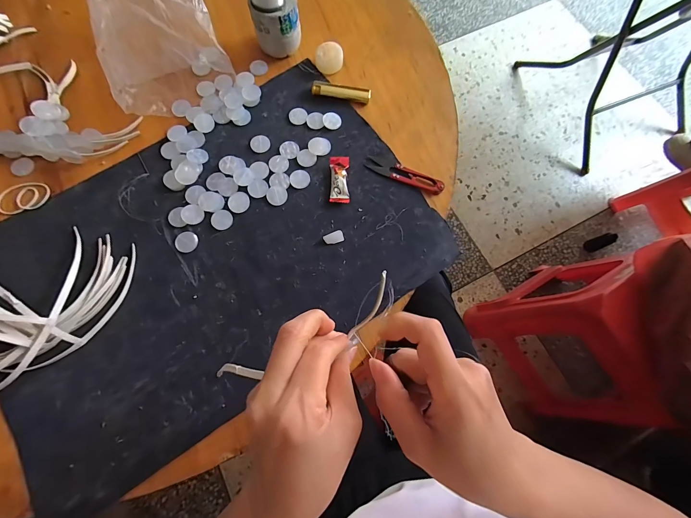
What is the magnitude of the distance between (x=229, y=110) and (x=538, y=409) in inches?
42.41

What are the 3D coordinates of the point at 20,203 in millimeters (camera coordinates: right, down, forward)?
(-401, -68, 373)

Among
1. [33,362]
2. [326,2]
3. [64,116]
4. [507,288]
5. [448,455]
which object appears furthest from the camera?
[507,288]

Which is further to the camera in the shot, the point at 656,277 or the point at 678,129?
the point at 678,129

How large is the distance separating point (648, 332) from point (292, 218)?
64.2 centimetres

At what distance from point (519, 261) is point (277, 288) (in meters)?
1.03

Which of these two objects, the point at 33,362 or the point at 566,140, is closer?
the point at 33,362

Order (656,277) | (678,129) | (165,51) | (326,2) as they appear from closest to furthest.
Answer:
(165,51) → (326,2) → (656,277) → (678,129)

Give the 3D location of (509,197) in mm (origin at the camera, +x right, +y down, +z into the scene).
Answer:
(635, -237, 1170)

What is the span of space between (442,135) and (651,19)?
107.5 cm

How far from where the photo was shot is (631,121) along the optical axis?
125.5 cm

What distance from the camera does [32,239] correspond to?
35.8cm

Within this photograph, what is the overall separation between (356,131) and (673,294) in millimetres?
599

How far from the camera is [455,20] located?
4.556 feet

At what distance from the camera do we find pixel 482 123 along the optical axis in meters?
1.25

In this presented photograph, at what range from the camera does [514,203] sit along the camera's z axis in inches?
45.68

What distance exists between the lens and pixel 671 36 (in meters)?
1.25

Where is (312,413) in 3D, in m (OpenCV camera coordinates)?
(-0.017, 0.081, 0.158)

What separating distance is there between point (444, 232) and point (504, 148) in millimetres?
1061

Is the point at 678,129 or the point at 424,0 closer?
the point at 678,129

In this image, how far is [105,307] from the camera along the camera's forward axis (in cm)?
33.6

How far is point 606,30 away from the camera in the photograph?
1318mm

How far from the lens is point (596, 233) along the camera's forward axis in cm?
114.2
